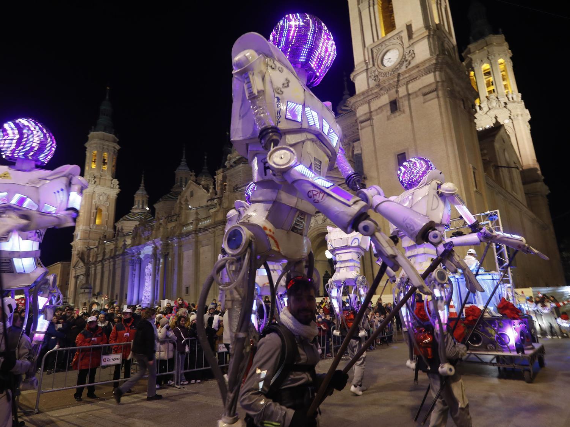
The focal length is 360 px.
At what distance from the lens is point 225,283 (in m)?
3.72

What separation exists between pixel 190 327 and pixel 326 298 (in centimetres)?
1017

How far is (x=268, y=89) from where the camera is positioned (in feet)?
13.5

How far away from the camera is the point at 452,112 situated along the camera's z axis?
19.7 m

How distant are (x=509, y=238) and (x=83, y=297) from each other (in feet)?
190

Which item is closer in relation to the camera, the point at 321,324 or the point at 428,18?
the point at 321,324

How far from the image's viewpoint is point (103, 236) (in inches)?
2198

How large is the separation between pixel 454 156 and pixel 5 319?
63.4 ft

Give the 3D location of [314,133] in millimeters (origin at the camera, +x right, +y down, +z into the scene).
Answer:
(366, -981, 4450)

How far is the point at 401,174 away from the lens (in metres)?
9.22

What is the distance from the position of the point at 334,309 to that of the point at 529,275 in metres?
25.8

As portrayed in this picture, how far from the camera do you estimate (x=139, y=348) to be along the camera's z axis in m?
6.73

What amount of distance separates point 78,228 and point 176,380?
56.6 metres

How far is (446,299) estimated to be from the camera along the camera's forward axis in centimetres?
619

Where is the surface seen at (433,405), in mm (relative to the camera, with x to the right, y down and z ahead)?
(1665, 2154, 4089)

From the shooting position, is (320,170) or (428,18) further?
(428,18)

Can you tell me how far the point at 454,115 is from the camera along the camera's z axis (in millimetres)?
19975

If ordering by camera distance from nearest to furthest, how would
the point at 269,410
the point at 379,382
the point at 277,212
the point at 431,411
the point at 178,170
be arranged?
the point at 269,410 < the point at 277,212 < the point at 431,411 < the point at 379,382 < the point at 178,170

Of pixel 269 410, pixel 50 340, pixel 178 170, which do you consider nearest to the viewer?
pixel 269 410

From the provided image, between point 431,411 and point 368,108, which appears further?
point 368,108

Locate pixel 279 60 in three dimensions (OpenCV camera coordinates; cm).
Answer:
(-6, -189, 446)

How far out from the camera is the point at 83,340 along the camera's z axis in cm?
808

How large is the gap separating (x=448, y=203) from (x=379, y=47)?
18340 millimetres
